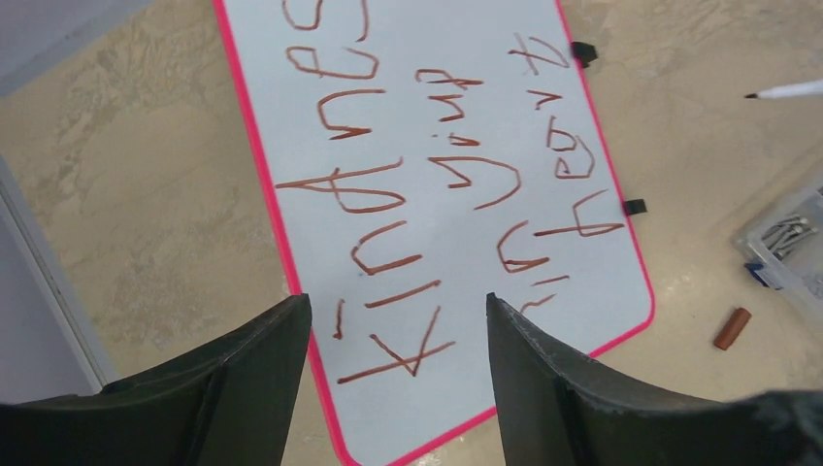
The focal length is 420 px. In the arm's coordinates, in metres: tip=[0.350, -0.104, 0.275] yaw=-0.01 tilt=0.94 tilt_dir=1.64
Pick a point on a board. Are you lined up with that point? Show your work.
Board: pixel (441, 191)
Spot straight below the gripper: (421, 291)
Offset right in the image ≈ 0.011 m
Offset up in the image ≈ 0.067 m
Image right, in the arm's axes = (cos(yaw), sin(yaw)) = (cos(-0.01), sin(-0.01)) = (1.000, -0.010)
Image up, in the arm's axes = (-sin(yaw), cos(yaw)) = (0.010, 1.000)
Move = offset right × image right + offset up × image up = 0.011 × (1.000, -0.010) + 0.067 × (0.010, 1.000) = (0.012, 0.067) m
Goal = tip + move = (0.350, -0.104) + (0.012, 0.067) = (0.362, -0.037) m
Length of the move = √(0.012² + 0.067²) = 0.068 m
Lined up (within 0.02 m)? 0.068 ≥ 0.02, so no
